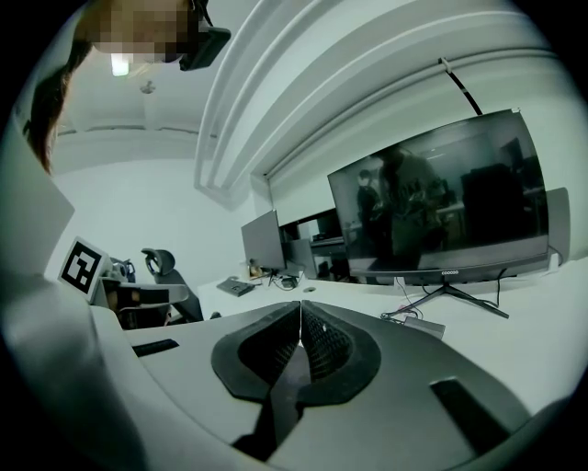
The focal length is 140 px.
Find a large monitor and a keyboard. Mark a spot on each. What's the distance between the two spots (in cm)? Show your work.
Large monitor: pixel (262, 241), depth ≈ 92.8 cm
Keyboard: pixel (237, 288), depth ≈ 80.8 cm
Gap across the image ≈ 33.0 cm
Depth gap = 92.8 - 80.8 = 12.0 cm
Distance = sqrt(gap across the image^2 + depth gap^2) = sqrt(33.0^2 + 12.0^2) = 35.1 cm
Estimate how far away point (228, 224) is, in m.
1.777
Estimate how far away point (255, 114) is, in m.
0.864
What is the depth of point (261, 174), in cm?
137.0
